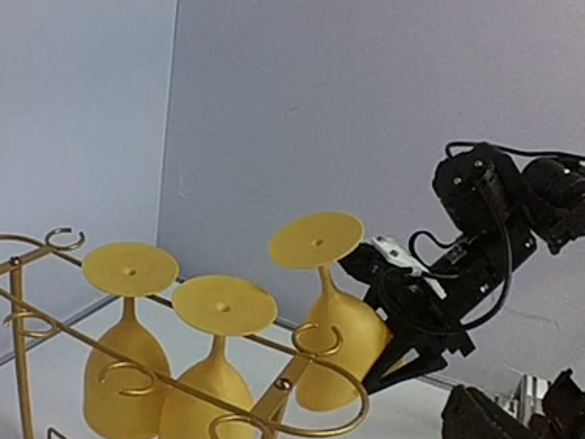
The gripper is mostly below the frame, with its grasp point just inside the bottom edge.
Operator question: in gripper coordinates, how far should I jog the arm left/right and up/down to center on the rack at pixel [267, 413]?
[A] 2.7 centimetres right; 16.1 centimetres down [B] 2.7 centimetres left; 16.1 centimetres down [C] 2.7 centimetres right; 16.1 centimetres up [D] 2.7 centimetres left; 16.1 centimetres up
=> A
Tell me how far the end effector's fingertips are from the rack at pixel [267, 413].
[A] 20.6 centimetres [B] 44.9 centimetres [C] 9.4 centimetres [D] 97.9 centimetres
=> A
